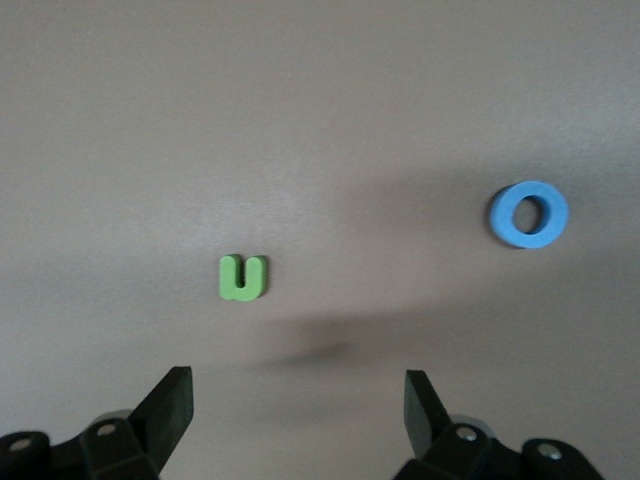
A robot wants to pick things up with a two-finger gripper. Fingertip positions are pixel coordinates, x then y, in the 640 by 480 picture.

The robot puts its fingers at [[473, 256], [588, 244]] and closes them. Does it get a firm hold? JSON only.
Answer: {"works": false, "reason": "slips"}

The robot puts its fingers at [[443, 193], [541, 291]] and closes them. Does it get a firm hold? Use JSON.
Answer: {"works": false, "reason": "slips"}

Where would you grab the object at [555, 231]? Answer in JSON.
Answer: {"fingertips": [[520, 267], [527, 160]]}

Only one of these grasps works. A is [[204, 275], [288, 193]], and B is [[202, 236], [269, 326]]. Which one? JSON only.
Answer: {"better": "B", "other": "slips"}

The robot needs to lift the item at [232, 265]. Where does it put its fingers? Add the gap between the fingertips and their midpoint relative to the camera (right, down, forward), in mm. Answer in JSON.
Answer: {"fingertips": [[204, 274], [286, 278]], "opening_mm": 46, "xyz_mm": [-43, 18, 211]}

